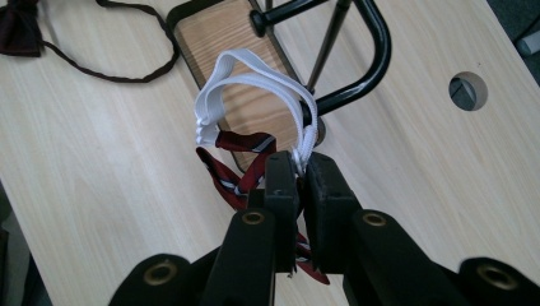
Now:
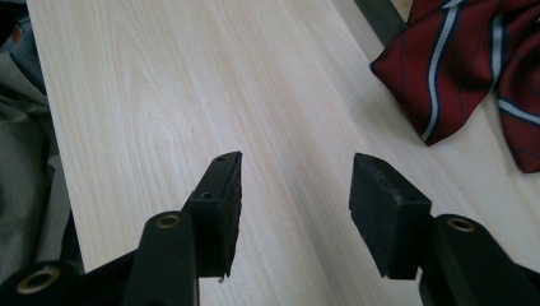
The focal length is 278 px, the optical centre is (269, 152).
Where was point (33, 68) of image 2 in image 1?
out of view
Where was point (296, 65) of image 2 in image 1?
[186, 176]
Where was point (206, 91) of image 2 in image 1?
[129, 192]
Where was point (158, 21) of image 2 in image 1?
[90, 139]
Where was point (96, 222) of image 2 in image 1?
[60, 282]
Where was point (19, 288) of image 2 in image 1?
on the gripper
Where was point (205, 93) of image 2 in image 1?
[128, 194]
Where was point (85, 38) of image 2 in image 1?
[33, 151]
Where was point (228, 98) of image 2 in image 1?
[144, 197]
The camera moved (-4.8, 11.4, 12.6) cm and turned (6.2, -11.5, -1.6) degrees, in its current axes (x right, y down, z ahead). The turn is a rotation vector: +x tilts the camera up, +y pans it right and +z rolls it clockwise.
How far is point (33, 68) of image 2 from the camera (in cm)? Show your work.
Same point in image 1: out of view, so can't triangulate
Estimated depth ≈ 27.3 cm
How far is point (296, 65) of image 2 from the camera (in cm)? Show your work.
Same point in image 1: (186, 176)
Lens distortion: small
With the camera's turn undone = (186, 176) rotated by (-6.2, 11.5, 1.6) degrees = (242, 204)
Parallax in y = 204 − 65 = 139 px
Pixels from centre = 204 − 152 = 52 px
Depth = (focal length × move down − pixels from centre × move ahead) ÷ parallax = (278 × 11.4 − 52 × 12.6) ÷ 139 = (3169.2 − 655.2) ÷ 139 = 2514 ÷ 139 = 18.1 cm
